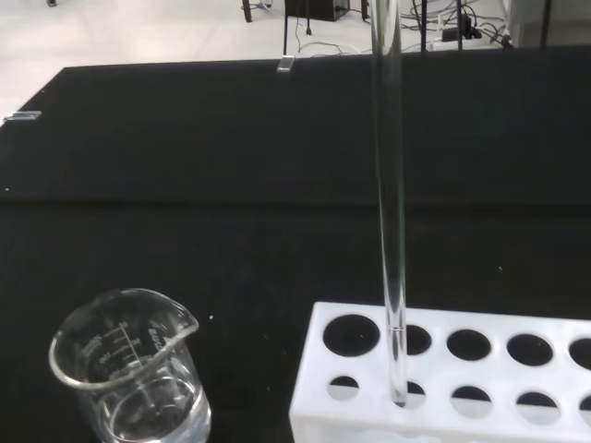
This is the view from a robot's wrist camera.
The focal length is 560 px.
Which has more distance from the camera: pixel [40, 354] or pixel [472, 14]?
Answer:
Pixel [472, 14].
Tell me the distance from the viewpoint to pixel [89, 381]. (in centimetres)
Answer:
About 32.5 cm.
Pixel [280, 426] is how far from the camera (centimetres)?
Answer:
About 36.0 cm.
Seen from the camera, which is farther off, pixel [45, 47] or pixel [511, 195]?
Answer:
Pixel [45, 47].
